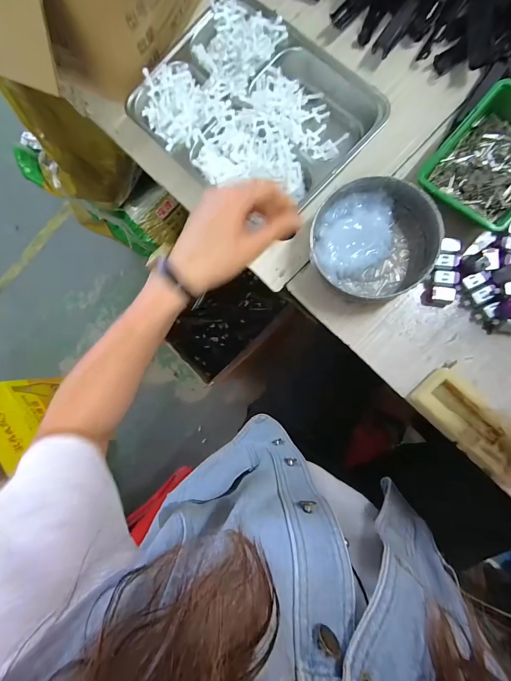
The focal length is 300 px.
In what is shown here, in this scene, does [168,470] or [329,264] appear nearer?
[329,264]

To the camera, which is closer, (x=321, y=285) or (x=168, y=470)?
(x=321, y=285)

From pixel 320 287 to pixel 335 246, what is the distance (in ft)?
0.17

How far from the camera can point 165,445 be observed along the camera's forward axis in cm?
110.9

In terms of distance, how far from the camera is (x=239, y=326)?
2.771ft

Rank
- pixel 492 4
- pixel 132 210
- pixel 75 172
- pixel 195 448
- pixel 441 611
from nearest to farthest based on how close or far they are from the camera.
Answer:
pixel 441 611 < pixel 492 4 < pixel 75 172 < pixel 132 210 < pixel 195 448

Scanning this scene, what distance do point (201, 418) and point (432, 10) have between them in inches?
43.81

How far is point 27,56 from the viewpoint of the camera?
0.32 m

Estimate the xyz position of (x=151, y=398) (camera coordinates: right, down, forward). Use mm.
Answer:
(-396, 220, 1132)

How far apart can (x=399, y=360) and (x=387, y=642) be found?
10.17 inches

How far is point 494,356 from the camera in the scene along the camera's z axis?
34.8cm

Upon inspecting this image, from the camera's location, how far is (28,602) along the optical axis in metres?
0.16

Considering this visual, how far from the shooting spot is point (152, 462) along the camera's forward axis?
109.3 cm

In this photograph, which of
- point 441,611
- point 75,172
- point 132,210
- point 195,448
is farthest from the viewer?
point 195,448

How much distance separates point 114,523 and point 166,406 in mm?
906

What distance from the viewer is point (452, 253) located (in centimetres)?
35.6

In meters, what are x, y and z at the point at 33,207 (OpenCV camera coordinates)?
(-1.242, -0.739, 1.650)

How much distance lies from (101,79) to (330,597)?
0.62 meters

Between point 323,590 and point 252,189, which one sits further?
point 252,189

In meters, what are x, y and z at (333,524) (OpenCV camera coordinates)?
(0.066, 0.157, 0.258)

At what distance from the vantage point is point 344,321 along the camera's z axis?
0.38 m

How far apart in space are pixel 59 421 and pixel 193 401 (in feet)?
2.81

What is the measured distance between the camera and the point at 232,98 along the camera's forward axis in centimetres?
37.3
